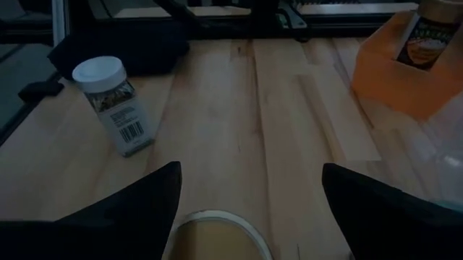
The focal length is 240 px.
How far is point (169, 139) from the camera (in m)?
0.299
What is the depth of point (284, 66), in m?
0.411
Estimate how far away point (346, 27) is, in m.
0.472
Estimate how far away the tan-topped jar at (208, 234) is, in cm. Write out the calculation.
Actual size ≈ 4.0 cm
Endpoints: (174, 234), (260, 234)
Size in pixels = 260 - 174 = 86 px
Distance from the camera = focal length · actual size / size in pixels = 240 · 4.0 / 86 = 11.2 cm
